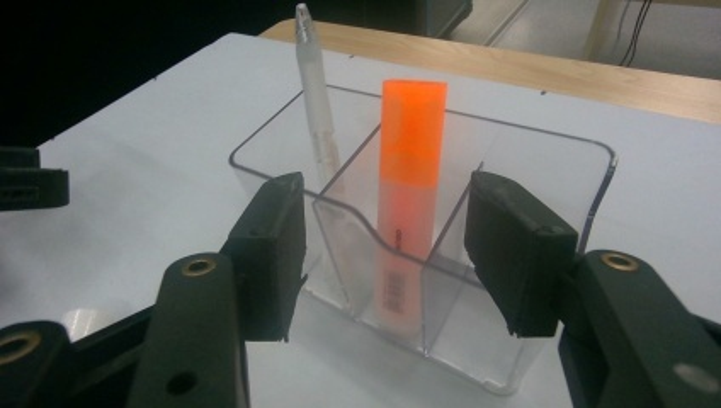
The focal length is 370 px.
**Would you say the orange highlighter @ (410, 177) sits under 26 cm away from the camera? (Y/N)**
Y

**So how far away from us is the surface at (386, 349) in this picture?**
It's 18.8 cm away.

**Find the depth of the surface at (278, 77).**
Its depth is about 39.5 cm.

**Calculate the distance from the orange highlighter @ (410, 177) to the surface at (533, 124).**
They're about 18.9 cm apart.

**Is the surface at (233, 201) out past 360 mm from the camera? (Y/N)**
N

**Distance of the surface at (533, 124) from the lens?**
29.0 cm from the camera.

